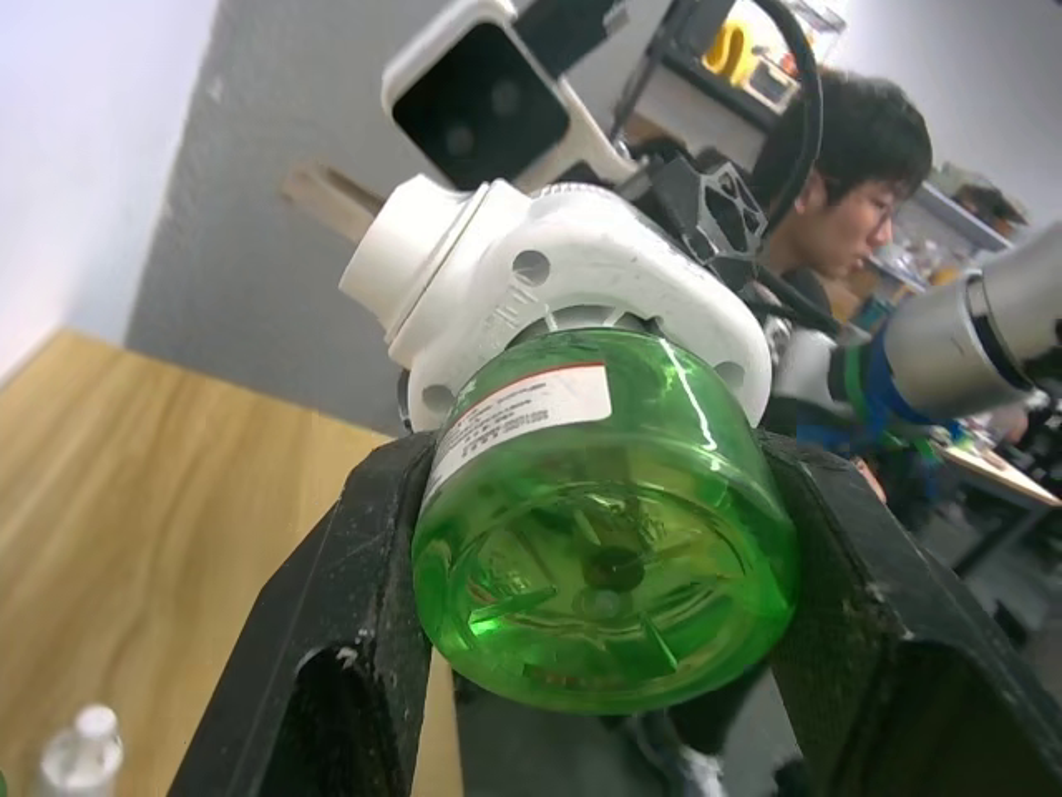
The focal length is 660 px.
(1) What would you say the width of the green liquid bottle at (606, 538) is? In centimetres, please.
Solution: 3.9 centimetres wide.
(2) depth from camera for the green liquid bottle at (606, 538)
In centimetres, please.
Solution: I'd say 7.0 centimetres.
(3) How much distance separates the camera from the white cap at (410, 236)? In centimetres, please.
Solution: Its depth is about 13.3 centimetres.
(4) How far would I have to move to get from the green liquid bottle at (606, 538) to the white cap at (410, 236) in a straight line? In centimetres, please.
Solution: That's roughly 8.5 centimetres.
